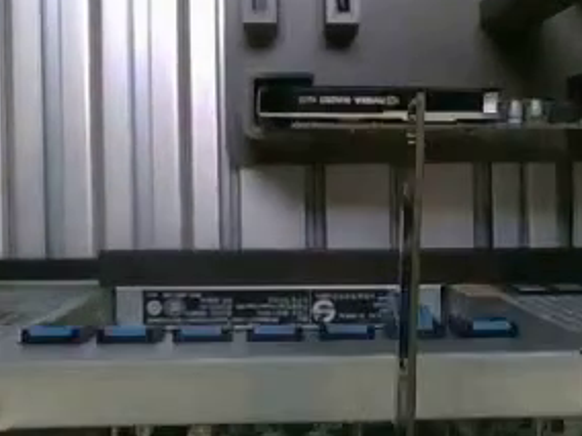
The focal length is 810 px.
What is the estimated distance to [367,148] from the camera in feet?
1.20

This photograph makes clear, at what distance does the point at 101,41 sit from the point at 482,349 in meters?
0.24

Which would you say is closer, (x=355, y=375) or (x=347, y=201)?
(x=355, y=375)

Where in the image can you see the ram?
(410, 299)

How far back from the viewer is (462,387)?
0.671 ft

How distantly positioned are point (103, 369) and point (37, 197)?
18.6 centimetres

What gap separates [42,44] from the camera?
367 mm

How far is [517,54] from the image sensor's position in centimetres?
36.7

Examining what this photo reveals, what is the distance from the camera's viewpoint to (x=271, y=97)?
301 mm

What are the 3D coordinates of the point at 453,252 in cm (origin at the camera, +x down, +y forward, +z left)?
(1.6, 36.3, -7.4)

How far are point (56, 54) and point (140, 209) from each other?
0.261 feet

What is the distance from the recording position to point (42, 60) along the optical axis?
0.37 m

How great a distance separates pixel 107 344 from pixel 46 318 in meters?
0.05

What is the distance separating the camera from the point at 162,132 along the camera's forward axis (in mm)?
370

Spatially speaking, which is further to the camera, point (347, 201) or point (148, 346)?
point (347, 201)

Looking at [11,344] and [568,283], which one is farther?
[568,283]

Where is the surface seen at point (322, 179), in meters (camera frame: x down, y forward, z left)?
(-0.018, 0.372, -0.015)

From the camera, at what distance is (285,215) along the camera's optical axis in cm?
37.2
